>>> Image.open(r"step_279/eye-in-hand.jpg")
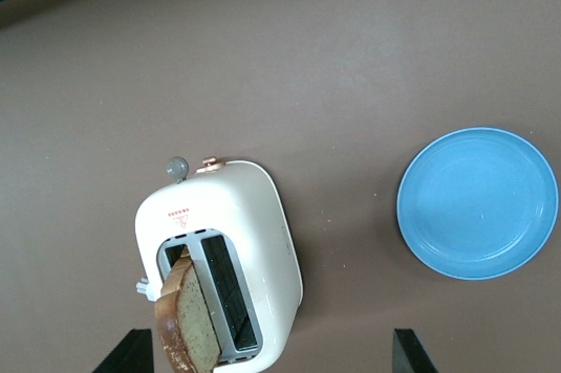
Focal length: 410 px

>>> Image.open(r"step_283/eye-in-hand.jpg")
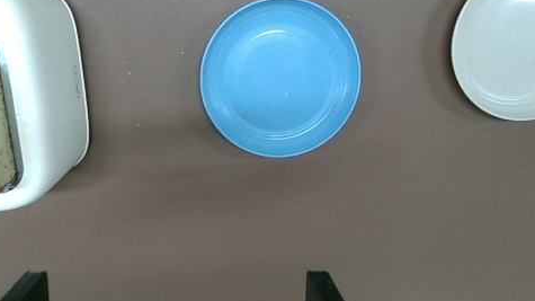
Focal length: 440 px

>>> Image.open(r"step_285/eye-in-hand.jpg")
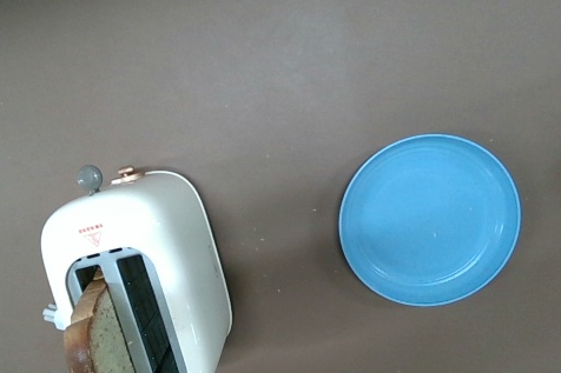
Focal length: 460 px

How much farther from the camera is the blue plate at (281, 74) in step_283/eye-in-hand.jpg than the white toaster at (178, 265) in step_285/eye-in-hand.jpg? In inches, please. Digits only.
5.5
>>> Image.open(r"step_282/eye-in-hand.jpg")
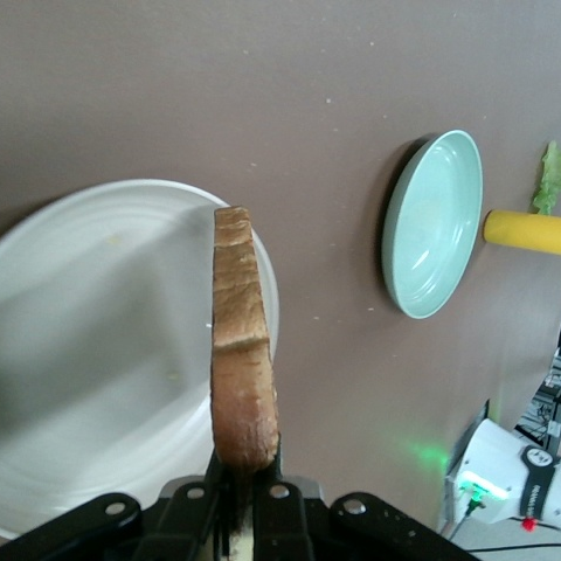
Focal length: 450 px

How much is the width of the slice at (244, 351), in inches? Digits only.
0.7
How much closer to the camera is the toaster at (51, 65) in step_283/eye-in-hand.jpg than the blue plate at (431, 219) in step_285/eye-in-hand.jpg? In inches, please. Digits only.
3.3
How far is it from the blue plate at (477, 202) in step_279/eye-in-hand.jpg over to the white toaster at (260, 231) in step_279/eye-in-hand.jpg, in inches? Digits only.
11.5
